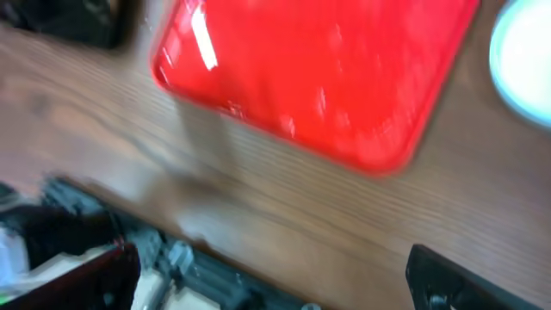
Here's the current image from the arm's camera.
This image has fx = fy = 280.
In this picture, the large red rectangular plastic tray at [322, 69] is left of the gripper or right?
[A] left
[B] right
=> B
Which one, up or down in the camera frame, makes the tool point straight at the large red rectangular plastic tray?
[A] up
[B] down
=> A
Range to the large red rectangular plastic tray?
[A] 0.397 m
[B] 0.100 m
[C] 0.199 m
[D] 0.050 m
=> A
